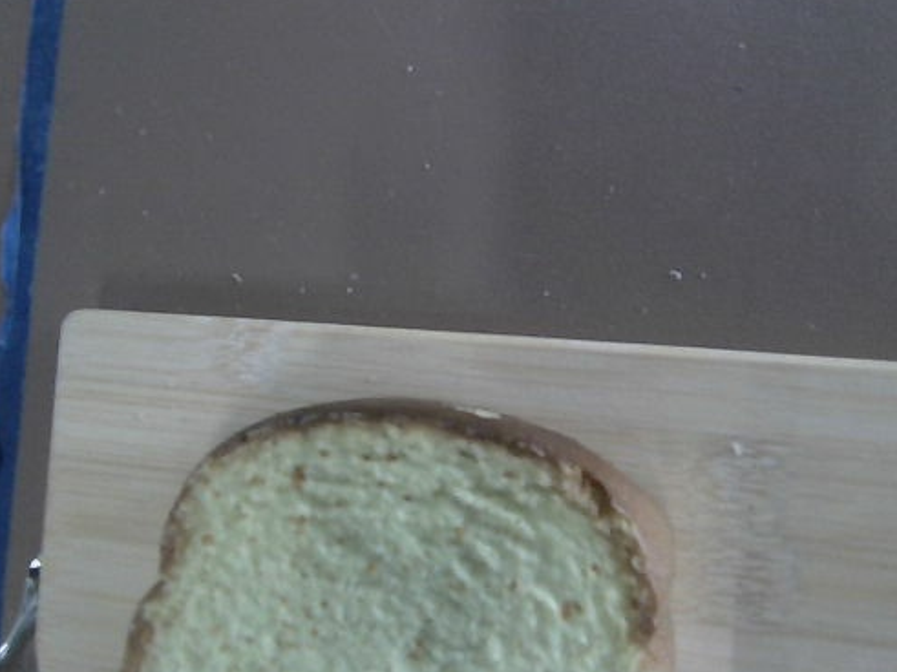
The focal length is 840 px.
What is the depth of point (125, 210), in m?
0.221
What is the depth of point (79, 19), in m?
0.227
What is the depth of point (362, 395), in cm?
19.0
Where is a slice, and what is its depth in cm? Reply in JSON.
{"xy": [390, 572], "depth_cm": 16.5}
